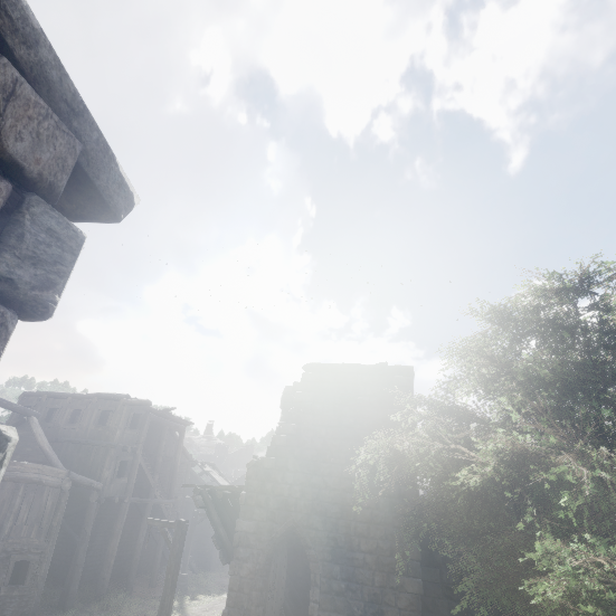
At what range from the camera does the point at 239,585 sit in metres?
11.3

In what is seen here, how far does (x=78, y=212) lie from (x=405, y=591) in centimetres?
1313

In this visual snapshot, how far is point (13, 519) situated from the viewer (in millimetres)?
14503

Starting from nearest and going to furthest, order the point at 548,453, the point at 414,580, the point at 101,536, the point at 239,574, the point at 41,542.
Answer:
1. the point at 548,453
2. the point at 414,580
3. the point at 239,574
4. the point at 41,542
5. the point at 101,536

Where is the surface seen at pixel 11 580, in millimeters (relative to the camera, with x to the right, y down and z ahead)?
(-13498, 12425, 15320)

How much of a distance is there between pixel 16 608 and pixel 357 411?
55.0ft

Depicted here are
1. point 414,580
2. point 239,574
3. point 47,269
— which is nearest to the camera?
point 47,269

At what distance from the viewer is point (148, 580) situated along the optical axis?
23468 millimetres

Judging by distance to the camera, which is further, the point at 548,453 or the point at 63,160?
the point at 548,453

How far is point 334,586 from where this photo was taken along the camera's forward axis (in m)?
10.9

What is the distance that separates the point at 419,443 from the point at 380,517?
528cm

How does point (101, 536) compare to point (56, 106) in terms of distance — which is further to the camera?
point (101, 536)

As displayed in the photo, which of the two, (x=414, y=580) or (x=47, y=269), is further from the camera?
(x=414, y=580)

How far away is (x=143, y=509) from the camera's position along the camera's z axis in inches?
981

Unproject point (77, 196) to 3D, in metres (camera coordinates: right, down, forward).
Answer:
(-1.24, -0.59, 1.88)

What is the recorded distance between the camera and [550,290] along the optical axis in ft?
28.2

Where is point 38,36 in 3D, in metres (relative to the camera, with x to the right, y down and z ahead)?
(-1.14, -1.14, 1.49)

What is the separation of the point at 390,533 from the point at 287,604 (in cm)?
590

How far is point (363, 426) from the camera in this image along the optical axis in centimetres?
1298

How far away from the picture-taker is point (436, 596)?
11.3 metres

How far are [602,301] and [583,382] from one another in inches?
77.0

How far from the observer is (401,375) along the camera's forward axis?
44.7ft

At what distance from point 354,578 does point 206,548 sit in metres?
25.0
